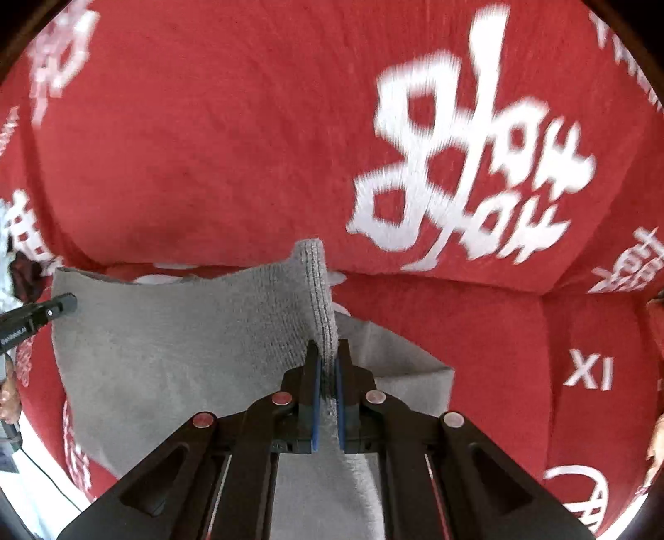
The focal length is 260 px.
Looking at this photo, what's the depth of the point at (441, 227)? 17.7 cm
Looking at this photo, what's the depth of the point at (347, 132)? 12.8 cm
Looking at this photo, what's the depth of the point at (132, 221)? 20.4 cm
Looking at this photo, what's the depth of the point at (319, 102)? 11.6 cm
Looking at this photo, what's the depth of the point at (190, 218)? 19.6 cm
